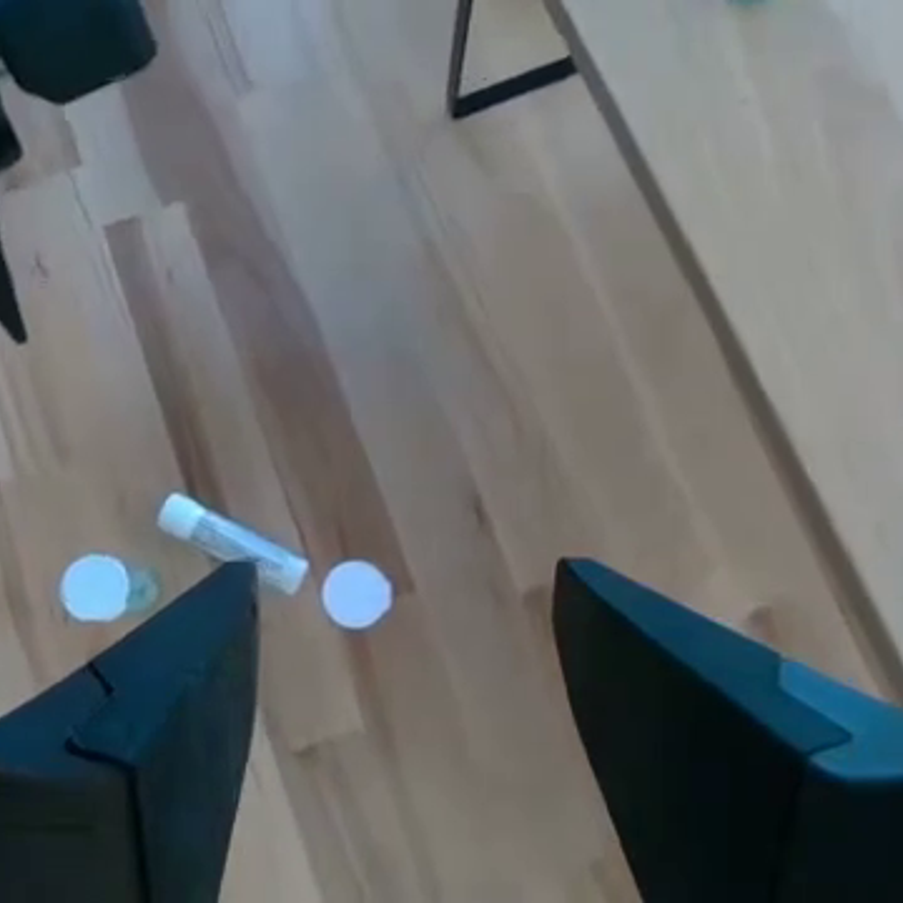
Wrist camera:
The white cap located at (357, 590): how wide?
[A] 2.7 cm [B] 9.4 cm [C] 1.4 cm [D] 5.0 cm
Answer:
[A]
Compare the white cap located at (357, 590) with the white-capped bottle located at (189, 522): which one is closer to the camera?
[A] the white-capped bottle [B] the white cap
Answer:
[B]
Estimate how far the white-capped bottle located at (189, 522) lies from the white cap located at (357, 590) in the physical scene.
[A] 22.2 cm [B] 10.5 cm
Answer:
[B]
